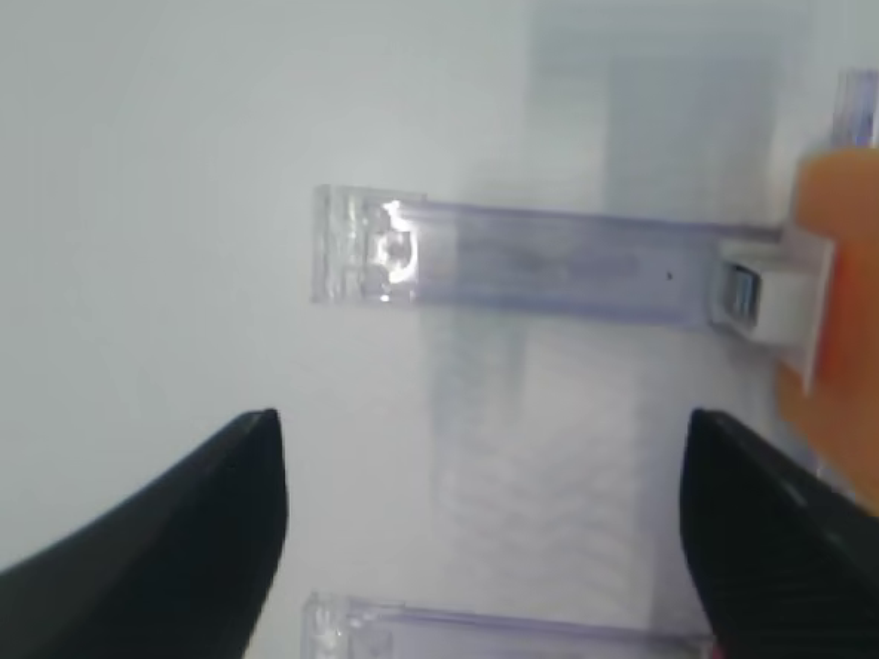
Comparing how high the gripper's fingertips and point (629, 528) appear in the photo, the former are higher.
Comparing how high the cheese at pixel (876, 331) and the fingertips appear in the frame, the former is higher.
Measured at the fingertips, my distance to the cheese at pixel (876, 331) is 0.11m.
